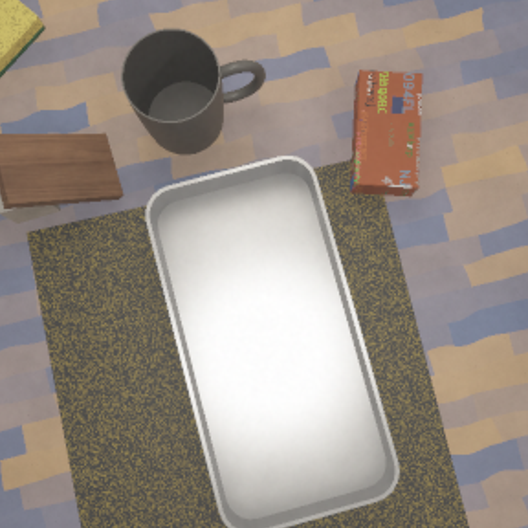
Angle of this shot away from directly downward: 8 degrees
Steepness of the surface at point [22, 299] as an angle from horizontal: 0 degrees
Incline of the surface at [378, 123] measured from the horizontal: 0 degrees
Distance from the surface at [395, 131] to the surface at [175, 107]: 20.4 cm
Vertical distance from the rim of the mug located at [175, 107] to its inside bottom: 9.8 cm
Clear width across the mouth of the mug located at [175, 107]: 7.6 cm
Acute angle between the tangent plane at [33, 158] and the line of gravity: 49 degrees
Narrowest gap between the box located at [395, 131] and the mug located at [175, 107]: 8.4 cm
